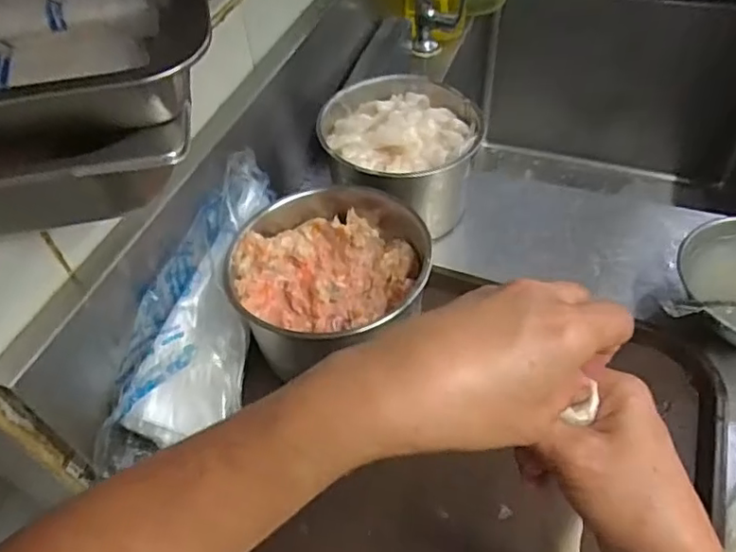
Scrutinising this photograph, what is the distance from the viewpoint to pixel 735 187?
115.6 cm

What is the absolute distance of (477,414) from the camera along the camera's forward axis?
22.3 centimetres

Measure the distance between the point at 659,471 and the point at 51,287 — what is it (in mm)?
405

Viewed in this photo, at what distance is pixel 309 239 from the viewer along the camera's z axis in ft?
1.87

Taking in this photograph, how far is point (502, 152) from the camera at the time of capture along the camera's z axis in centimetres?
133.2

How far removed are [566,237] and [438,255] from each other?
0.14m

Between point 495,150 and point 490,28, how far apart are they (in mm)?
277

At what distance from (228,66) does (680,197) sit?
1.08 metres

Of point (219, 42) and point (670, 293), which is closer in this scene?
point (219, 42)

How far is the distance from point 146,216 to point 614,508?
1.330 ft

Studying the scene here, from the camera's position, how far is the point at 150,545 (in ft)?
0.73

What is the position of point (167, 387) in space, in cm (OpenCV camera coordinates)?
(-16.9, 9.4, 50.2)

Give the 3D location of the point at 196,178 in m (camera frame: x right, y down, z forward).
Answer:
(-0.156, -0.089, 0.538)

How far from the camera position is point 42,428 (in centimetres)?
44.9

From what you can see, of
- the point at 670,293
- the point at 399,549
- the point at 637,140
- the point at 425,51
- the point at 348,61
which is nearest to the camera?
the point at 399,549

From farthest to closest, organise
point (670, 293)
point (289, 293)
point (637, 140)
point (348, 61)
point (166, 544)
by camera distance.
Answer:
point (637, 140) → point (348, 61) → point (670, 293) → point (289, 293) → point (166, 544)

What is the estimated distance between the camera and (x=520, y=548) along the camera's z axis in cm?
45.4

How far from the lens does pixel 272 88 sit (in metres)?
0.69

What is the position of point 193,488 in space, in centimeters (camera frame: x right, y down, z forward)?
(-6.7, 8.2, 22.8)

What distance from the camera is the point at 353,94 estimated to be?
69.3 centimetres

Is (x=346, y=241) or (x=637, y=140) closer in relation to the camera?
(x=346, y=241)

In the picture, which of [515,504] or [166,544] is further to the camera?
[515,504]

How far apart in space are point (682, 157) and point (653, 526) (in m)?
1.20
